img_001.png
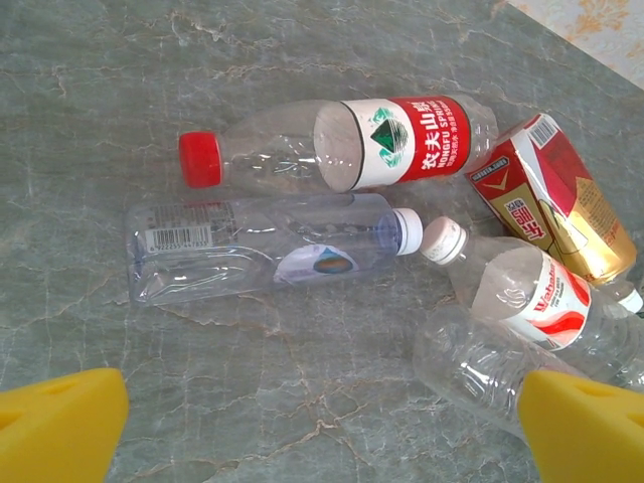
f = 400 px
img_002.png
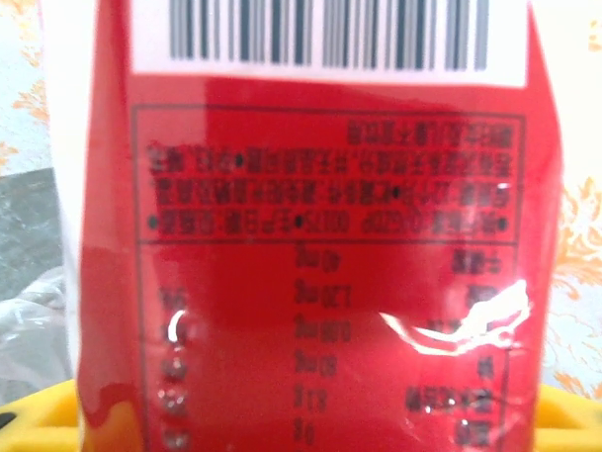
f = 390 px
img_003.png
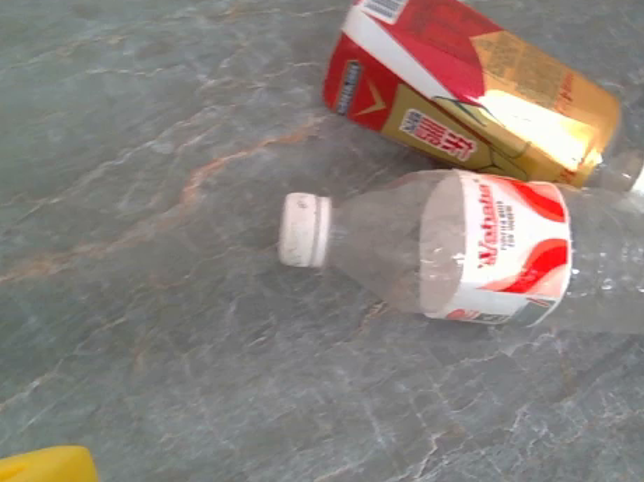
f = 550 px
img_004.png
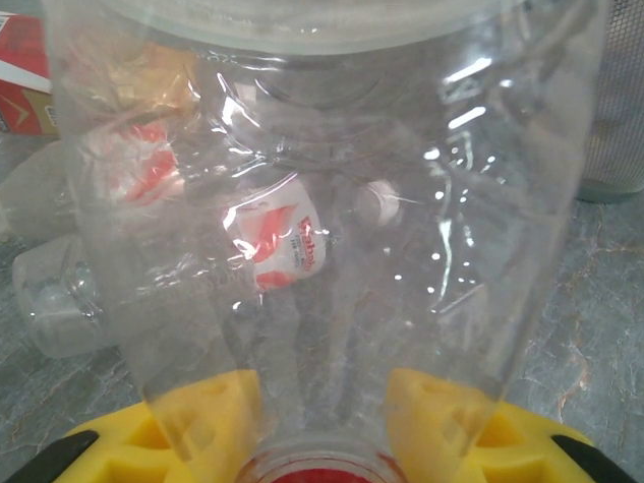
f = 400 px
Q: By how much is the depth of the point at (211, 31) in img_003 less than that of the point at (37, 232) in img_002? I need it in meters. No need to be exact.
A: 0.13 m
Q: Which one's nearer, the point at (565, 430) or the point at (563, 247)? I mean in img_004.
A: the point at (565, 430)
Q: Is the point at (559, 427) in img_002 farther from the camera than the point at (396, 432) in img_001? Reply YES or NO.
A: NO
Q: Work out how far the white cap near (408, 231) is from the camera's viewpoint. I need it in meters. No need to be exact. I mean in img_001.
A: 0.26 m
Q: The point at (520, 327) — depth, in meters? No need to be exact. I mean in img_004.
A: 0.30 m
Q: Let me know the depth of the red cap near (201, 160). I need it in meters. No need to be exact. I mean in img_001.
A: 0.22 m
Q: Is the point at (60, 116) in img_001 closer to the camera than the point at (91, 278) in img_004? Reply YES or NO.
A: NO
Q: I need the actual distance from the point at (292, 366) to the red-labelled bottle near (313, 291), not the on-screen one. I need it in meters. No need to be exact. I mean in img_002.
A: 0.01 m
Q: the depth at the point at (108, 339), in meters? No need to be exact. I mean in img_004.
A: 0.21 m
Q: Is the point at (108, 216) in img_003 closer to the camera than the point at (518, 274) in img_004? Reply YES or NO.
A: YES
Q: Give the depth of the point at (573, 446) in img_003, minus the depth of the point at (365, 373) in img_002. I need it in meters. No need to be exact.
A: 0.20 m
